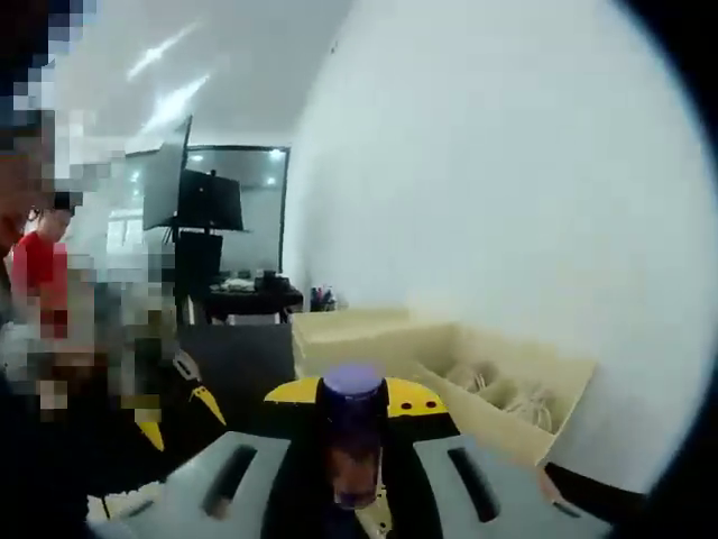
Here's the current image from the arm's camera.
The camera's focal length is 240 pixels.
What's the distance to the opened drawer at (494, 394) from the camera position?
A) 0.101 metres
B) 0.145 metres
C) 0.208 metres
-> C
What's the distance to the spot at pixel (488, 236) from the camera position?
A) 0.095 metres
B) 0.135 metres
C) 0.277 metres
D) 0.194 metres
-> C
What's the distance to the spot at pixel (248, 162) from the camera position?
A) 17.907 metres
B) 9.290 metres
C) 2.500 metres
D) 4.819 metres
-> C
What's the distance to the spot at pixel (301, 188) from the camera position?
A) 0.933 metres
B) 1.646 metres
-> B
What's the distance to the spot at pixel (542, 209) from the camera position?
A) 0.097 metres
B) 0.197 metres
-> B
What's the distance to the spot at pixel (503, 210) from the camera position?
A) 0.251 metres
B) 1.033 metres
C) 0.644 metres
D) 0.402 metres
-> A
